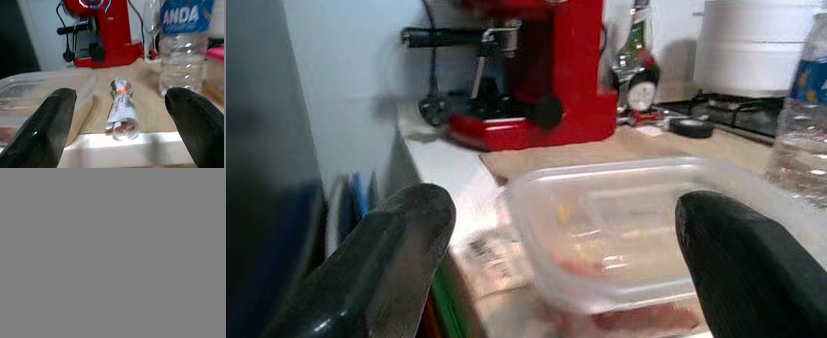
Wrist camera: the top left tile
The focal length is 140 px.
Depth estimate for the small rolled packet at pixel column 121, row 105, please.
A. 0.18 m B. 0.11 m
A.
Depth estimate for pixel column 103, row 104, please.
A. 0.24 m B. 0.17 m C. 0.12 m D. 0.35 m
A.
Depth estimate for pixel column 95, row 108, please.
A. 0.24 m B. 0.11 m C. 0.16 m
A.
